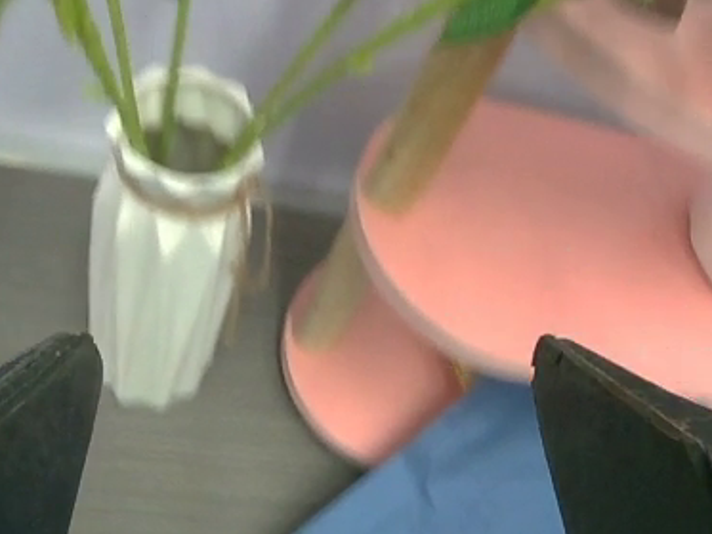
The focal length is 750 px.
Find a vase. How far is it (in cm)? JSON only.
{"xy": [170, 229], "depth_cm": 33.7}
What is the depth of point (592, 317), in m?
0.389
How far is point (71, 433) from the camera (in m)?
0.134
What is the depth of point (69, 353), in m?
0.136
